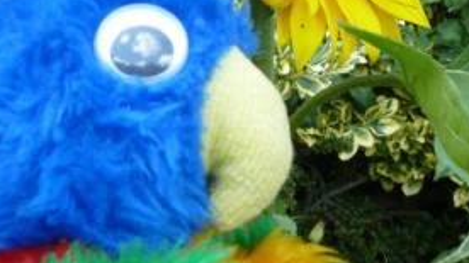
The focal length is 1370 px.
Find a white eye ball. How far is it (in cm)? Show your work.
Position in the image: (141, 43)
Edges: (96, 34), (189, 50)
Span in pixels = sqrt((189 - 96)^2 + (50 - 34)^2) = 94 px
Physical span ≈ 2.6 cm
Depth = focal length * physical span / span in pixels = 1370 * 2.6 / 94 = 37.9 cm
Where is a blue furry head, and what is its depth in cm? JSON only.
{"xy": [77, 106], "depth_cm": 36.7}
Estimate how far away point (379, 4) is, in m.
0.445
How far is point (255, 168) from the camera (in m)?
0.383
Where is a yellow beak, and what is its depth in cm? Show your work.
Position in the image: (243, 141)
Edges: (240, 51), (243, 223)
Span in pixels = sqrt((243 - 240)^2 + (223 - 51)^2) = 172 px
Physical span ≈ 4.8 cm
Depth = focal length * physical span / span in pixels = 1370 * 4.8 / 172 = 38.2 cm
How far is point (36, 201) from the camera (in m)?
0.365
